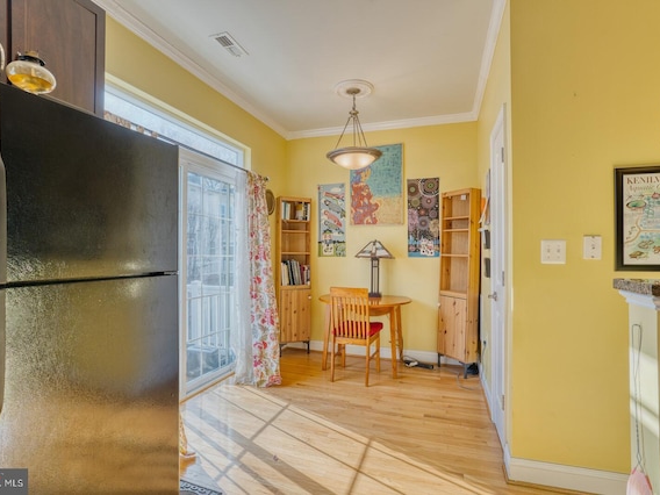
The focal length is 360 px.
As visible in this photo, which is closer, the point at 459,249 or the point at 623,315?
the point at 623,315

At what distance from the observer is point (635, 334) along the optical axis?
4.20 ft

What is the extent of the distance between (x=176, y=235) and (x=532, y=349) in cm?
190

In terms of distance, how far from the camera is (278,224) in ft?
14.2

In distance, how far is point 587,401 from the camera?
1.93m

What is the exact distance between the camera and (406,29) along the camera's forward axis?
2.44 m

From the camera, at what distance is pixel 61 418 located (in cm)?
84

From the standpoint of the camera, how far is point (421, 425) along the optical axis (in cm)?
265

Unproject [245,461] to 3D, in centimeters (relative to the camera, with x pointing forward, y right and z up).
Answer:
(218, -51, -129)

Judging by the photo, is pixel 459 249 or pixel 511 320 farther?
pixel 459 249

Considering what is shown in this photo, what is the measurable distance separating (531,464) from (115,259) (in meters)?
2.26

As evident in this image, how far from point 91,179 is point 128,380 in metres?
0.57

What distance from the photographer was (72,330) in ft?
2.86

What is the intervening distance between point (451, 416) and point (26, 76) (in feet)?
10.2

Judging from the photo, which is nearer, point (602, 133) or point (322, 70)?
point (602, 133)

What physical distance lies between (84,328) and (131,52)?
2138 mm

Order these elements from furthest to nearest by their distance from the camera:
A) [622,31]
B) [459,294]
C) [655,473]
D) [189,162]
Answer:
[459,294]
[189,162]
[622,31]
[655,473]

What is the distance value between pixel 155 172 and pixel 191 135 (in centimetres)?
212

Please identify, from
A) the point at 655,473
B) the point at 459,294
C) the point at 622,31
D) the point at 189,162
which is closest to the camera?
the point at 655,473

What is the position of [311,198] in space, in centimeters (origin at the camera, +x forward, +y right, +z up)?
(457, -23, 62)

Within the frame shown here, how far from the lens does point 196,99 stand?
2.95 meters

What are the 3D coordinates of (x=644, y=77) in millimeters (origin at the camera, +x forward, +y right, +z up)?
(1879, 1581, 858)

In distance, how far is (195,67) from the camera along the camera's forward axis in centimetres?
287
